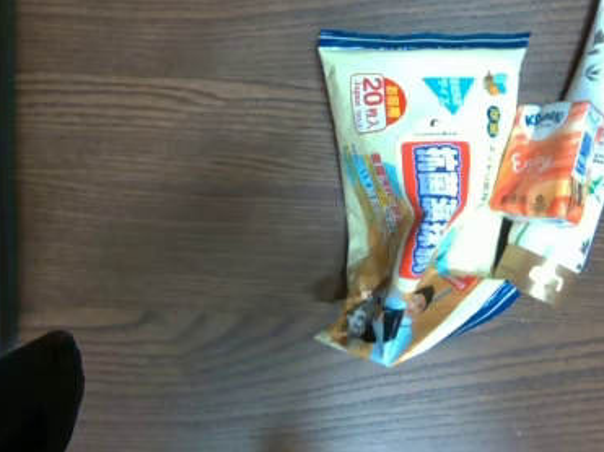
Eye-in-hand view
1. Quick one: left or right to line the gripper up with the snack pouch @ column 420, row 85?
right
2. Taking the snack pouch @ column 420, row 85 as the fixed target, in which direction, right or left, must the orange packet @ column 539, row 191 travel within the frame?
left
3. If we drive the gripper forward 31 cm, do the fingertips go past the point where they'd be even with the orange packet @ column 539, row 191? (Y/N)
Y
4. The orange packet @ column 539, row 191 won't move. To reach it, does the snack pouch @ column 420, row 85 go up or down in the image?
down
